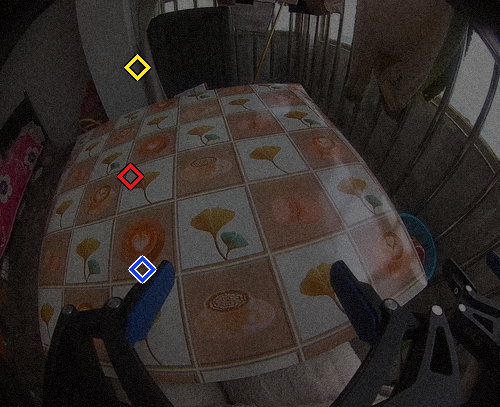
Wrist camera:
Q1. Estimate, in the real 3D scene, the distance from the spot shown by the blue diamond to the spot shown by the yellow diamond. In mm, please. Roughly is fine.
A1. 1094 millimetres

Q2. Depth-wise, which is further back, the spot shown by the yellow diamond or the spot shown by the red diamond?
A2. the spot shown by the yellow diamond

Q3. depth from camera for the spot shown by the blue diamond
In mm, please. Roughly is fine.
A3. 185 millimetres

